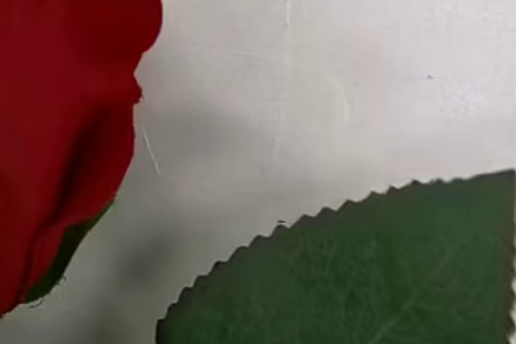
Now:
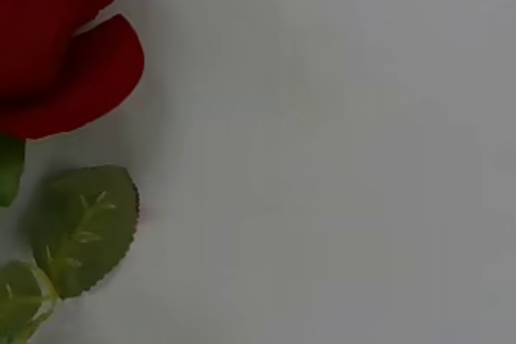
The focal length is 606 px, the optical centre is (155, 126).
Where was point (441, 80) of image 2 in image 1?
out of view
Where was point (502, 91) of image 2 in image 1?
out of view
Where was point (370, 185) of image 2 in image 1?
out of view
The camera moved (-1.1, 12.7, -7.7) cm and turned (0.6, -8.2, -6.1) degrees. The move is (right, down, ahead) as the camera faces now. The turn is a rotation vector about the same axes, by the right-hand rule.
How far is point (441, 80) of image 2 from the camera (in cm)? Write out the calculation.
Same point in image 1: out of view, so can't triangulate
Depth: about 17.0 cm
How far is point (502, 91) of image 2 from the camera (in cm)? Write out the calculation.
Same point in image 1: out of view, so can't triangulate
Depth: about 16.6 cm
